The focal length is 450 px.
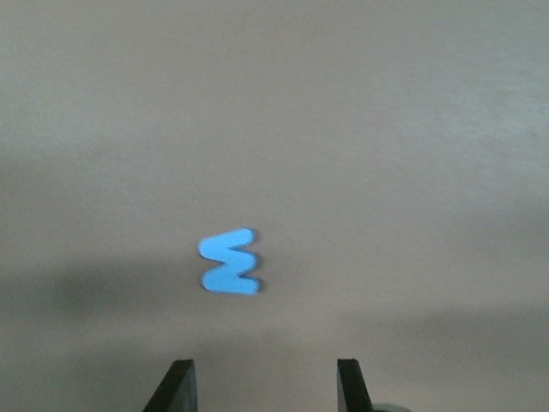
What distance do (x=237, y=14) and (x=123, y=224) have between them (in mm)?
144

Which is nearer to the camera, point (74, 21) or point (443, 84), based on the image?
point (443, 84)

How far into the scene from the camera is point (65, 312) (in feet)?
0.923

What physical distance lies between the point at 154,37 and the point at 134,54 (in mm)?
16

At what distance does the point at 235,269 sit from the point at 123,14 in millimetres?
168

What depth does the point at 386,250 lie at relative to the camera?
0.849ft

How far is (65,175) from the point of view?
0.919ft

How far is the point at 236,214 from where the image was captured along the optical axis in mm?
269

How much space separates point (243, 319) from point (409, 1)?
0.692 ft

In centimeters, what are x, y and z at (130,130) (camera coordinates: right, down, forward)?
(-8.7, -4.6, 27.5)

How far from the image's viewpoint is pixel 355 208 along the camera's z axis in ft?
0.855

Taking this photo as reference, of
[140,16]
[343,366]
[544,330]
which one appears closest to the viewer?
[343,366]

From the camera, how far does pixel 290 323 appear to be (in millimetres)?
266

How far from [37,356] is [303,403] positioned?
170mm

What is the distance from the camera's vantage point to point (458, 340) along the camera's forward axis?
25.4 cm

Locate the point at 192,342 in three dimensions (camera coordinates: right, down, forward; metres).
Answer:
(-0.050, 0.084, 0.272)

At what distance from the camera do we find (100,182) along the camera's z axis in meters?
0.278

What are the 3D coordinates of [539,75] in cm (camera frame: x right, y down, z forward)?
(15.2, -7.5, 24.8)

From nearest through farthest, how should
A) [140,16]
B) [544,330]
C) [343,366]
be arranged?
[343,366] → [544,330] → [140,16]

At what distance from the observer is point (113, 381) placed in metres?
0.278

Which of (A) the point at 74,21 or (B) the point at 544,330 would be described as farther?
(A) the point at 74,21

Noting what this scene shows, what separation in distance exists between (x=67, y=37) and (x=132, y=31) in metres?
0.041

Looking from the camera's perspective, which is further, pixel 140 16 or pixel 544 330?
pixel 140 16
